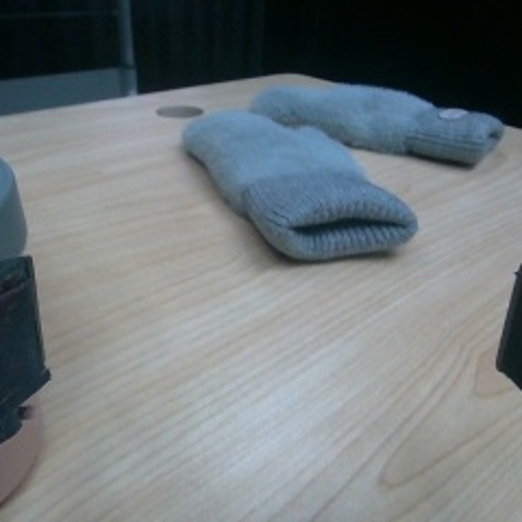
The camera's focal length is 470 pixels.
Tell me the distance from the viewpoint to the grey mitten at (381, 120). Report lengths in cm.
40.0 cm
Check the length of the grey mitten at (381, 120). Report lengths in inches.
8.3 in
